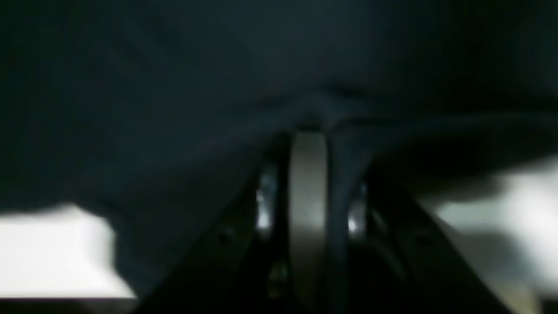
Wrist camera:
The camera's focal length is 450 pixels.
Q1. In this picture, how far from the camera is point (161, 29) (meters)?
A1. The depth is 0.152 m.

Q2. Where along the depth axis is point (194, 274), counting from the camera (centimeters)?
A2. 7.6 cm, roughly.

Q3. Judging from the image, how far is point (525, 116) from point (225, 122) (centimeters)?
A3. Around 9.0 cm, point to point.

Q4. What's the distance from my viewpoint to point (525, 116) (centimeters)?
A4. Somewhere near 11.9 cm.

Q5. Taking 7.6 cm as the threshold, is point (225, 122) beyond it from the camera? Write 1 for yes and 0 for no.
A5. 1

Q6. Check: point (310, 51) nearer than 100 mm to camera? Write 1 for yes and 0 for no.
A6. 0

